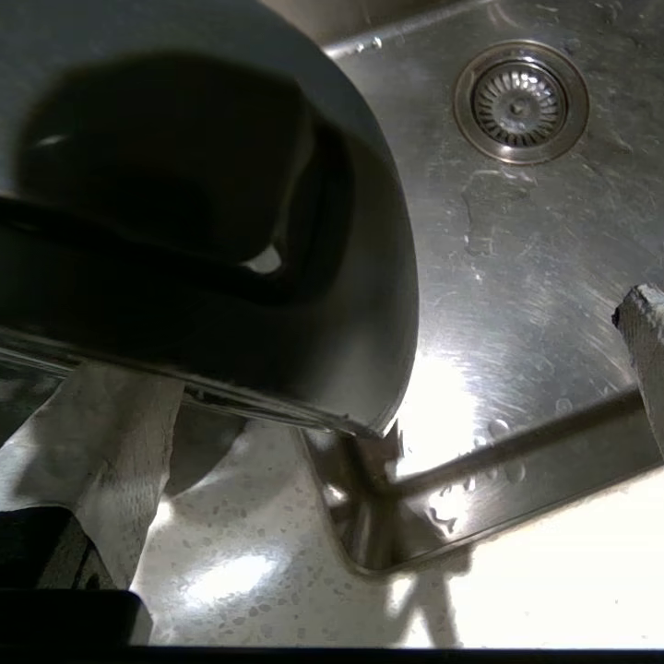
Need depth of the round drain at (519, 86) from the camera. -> It's roughly 539 mm from the lens.
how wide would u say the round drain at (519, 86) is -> Just about 117 mm.
